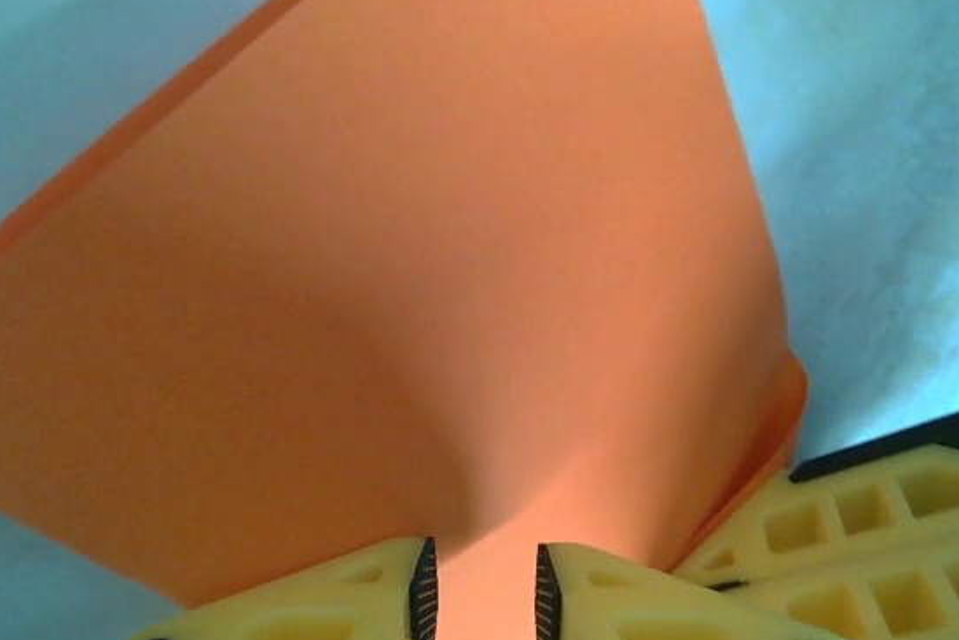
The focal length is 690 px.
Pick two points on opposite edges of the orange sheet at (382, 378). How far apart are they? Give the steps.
Actual size ≈ 10.3 cm
Edge pixels: (148, 584), (721, 82)
Apparent size = √((721 - 148)² + (584 - 82)²) = 762 px
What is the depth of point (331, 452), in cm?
8.2
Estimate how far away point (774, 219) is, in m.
0.129
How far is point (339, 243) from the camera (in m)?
0.076
